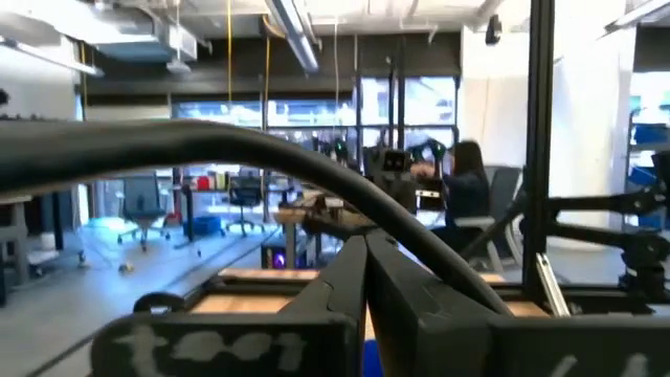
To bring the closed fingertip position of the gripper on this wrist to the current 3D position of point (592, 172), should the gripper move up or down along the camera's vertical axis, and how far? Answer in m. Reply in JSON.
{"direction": "up", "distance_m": 0.241}

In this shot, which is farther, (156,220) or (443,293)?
(156,220)

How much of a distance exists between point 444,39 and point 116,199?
16.995ft

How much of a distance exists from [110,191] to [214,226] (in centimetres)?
158.8

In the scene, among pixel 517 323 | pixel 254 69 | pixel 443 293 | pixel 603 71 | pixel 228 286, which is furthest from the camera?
pixel 254 69

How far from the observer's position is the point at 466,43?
436.9cm

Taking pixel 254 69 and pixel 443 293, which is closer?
pixel 443 293

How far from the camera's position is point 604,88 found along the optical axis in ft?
12.465

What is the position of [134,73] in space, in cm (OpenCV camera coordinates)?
(-301.9, -175.5, 500.5)

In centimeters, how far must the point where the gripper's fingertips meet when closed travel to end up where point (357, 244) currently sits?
1.5

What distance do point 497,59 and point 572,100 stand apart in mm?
988

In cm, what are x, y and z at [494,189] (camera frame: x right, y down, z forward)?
(106.8, -1.8, 229.5)

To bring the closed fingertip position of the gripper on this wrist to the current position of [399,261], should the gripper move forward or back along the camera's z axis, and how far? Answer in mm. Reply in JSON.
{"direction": "back", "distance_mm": 26}

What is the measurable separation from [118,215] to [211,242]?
58.25 inches

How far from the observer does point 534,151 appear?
71.2 centimetres

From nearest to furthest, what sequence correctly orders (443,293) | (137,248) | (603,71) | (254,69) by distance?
(443,293), (603,71), (137,248), (254,69)

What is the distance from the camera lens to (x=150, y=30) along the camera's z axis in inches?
168.89

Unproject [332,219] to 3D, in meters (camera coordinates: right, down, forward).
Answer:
(-0.014, 0.076, 0.940)

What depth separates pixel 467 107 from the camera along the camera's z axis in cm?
433.7

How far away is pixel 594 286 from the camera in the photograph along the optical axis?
0.740 meters

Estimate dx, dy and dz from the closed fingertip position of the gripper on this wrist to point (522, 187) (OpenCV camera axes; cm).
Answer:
(39.5, -2.7, 62.6)

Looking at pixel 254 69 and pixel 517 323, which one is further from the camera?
pixel 254 69

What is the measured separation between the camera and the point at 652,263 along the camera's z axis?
0.694m

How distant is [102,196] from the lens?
15.850 feet

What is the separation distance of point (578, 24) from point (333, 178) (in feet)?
16.480

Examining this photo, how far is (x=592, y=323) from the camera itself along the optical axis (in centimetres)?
3.5

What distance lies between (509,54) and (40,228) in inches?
226.84
